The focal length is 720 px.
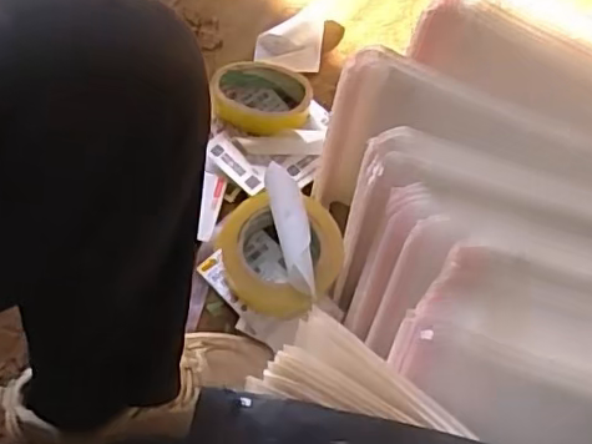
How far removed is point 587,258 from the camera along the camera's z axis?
23.52 inches

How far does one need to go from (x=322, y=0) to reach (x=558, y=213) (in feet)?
1.326

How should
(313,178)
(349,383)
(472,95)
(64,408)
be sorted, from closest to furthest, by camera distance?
(349,383)
(64,408)
(472,95)
(313,178)

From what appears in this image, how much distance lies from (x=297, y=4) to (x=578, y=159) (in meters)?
0.394

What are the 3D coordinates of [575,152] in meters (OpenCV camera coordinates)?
(0.243, -0.060, 0.627)

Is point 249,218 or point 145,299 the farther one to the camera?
point 249,218

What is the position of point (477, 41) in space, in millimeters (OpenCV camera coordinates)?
(170, -168, 671)

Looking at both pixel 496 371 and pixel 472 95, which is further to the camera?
pixel 472 95

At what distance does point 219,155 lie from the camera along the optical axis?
0.772 meters

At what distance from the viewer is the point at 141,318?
551mm

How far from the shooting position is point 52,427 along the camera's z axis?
58.6 centimetres

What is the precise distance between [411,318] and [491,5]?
0.316 m

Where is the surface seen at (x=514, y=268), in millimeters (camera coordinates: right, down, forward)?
(179, 38, 592)

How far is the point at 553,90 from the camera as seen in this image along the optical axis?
64.6 cm

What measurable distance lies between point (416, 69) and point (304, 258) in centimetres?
20.2

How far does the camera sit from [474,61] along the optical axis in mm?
666

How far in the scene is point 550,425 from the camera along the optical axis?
0.551 m

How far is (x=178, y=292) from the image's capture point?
0.537m

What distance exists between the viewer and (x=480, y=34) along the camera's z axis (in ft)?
2.212

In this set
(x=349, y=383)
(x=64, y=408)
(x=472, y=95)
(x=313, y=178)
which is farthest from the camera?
(x=313, y=178)

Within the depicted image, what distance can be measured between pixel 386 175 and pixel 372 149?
0.027 metres

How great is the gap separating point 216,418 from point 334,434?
0.289ft

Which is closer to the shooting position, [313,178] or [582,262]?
[582,262]
